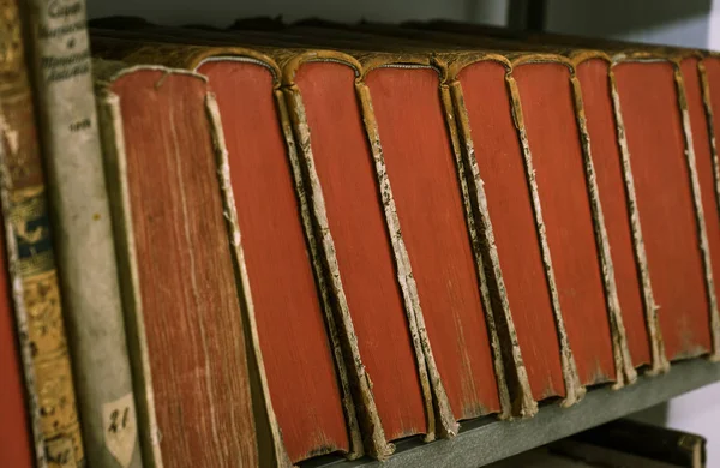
Query: What is the longest measurement of the old book seen at (x=274, y=247) (inches)?
Result: 9.8
